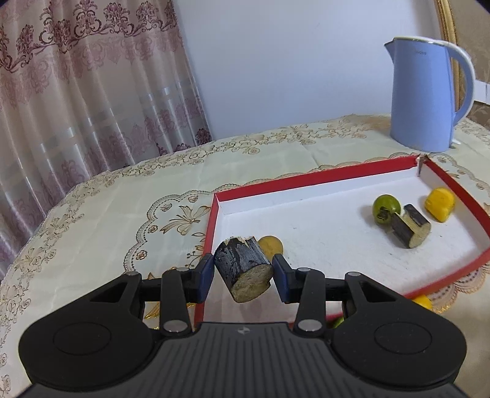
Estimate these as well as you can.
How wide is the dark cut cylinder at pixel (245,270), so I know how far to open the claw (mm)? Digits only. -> 29
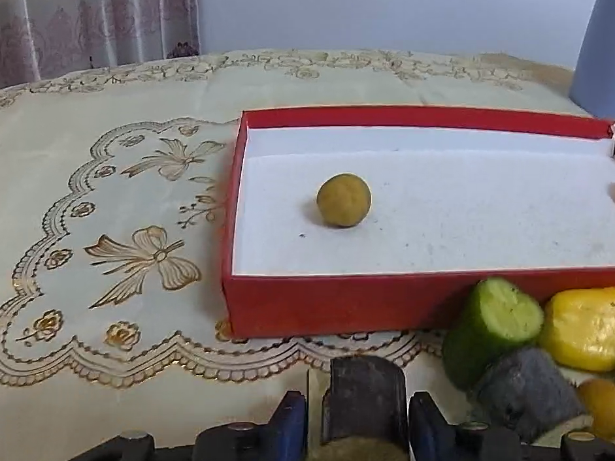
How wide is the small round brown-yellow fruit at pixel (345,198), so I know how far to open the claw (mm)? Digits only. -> 29
